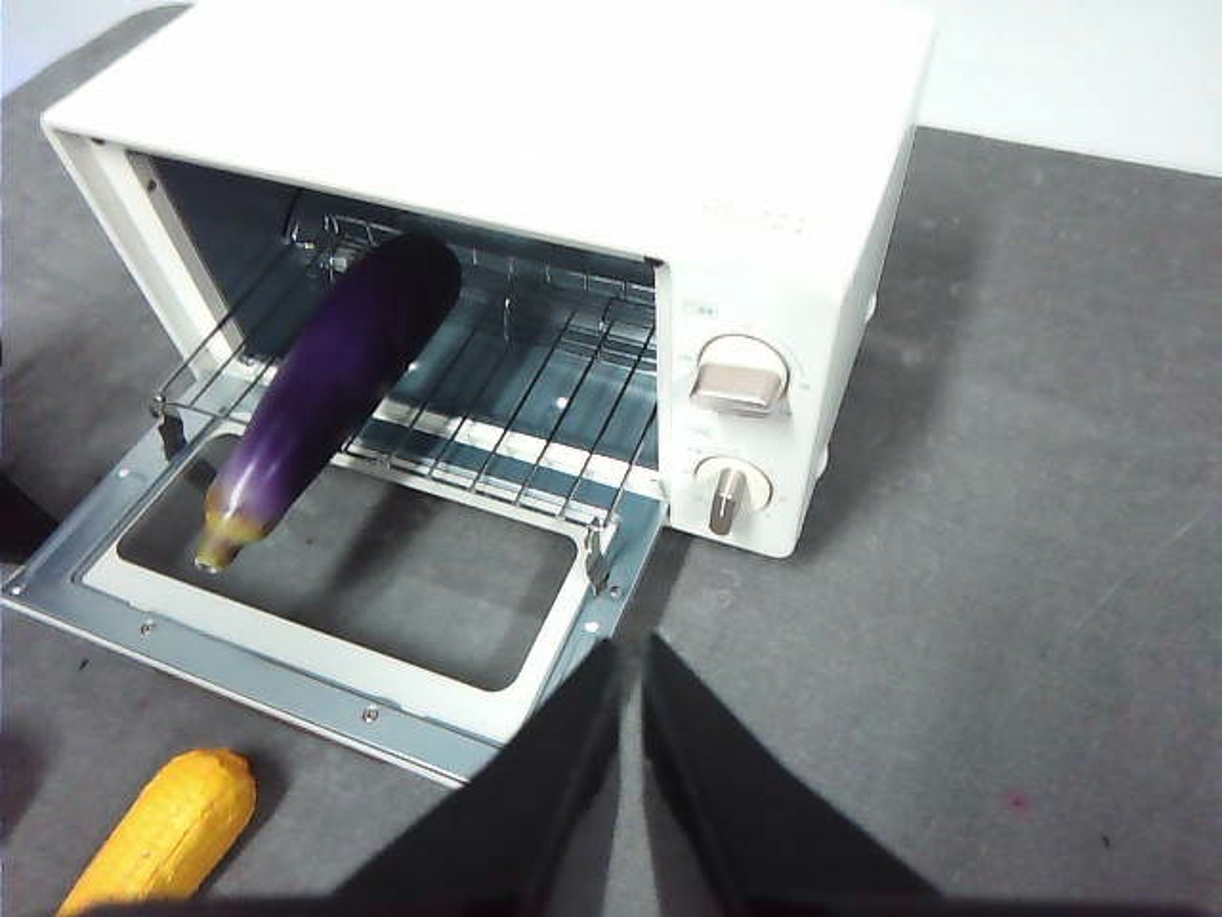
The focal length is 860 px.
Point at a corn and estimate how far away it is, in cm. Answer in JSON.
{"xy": [163, 831], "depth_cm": 34.8}
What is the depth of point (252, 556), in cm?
47.6
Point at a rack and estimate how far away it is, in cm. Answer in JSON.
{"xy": [518, 392], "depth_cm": 52.5}
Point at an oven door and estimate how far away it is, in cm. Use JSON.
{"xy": [289, 612], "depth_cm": 45.2}
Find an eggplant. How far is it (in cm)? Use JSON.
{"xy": [327, 392], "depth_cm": 42.2}
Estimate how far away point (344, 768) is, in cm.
40.1
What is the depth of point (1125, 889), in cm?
35.8
